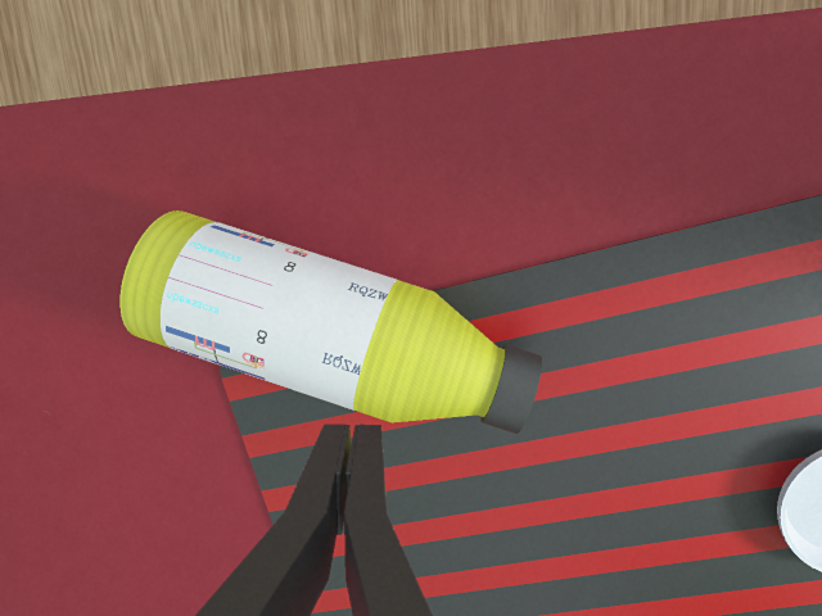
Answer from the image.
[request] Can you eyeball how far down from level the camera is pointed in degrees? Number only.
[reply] 75
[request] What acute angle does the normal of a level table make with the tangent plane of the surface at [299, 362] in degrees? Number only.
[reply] 76
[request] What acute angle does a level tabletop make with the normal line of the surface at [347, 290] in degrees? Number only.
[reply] 36
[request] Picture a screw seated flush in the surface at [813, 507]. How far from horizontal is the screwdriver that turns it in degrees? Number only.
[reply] 90
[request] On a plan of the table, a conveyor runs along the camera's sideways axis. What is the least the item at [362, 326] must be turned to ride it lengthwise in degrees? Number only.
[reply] 17
